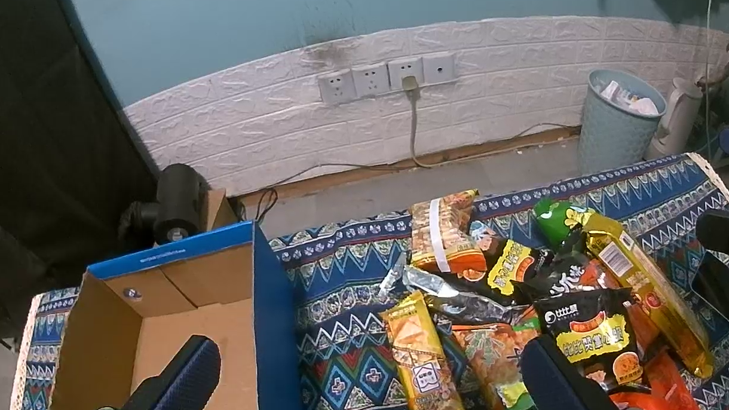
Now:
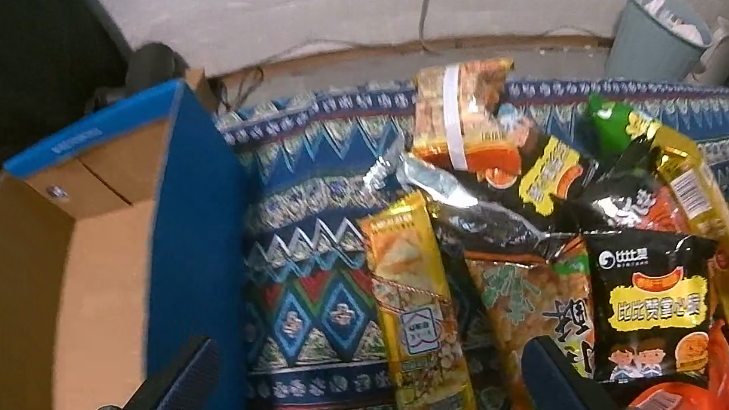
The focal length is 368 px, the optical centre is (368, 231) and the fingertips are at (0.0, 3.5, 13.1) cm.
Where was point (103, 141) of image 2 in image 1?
[185, 257]
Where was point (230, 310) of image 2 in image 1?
[293, 383]
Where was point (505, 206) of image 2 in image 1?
[478, 293]
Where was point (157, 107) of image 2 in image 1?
[237, 237]
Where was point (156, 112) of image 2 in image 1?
[236, 240]
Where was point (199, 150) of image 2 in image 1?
[267, 269]
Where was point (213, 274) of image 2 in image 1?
[283, 359]
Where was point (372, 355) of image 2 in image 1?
[396, 401]
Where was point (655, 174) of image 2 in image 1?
[586, 251]
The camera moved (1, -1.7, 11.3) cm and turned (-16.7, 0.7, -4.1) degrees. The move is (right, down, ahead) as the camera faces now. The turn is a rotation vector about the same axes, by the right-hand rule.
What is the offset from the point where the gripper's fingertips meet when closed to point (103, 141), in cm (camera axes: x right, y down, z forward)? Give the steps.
In image 1: (185, 257)
Lens distortion: too large to triangulate
Estimated depth ≈ 21.5 cm
Right of the camera ≈ -19.8 cm
Down from the camera ≈ -6.7 cm
From the fingertips = (right, down, depth) - fingertips = (-19.8, -6.7, 21.5) - (0.0, 3.5, 13.1) = (-19.8, -10.2, 8.4) cm
Between the fingers? no
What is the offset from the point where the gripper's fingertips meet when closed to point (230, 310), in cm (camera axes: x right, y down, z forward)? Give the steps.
In image 1: (293, 383)
Lens distortion: small
Corrected for the turn = (293, 383) rotated by (16.7, -0.7, 4.1) degrees = (287, 263)
Disparity in x = 287 - 230 = 57 px
Pixels from centre = 287 - 368 = -81 px
Depth = (focal length × move right - pixels from centre × move ahead) / disparity = (368 × 1 - (-81) × 11.3) / 57 = (368 - (-915.3)) / 57 = 1283.3 / 57 = 22.5 cm
Right of the camera ≈ -9.1 cm
Down from the camera ≈ 5.2 cm
From the fingertips = (right, down, depth) - fingertips = (-9.1, 5.2, 22.5) - (0.0, 3.5, 13.1) = (-9.1, 1.7, 9.4) cm
Between the fingers? no
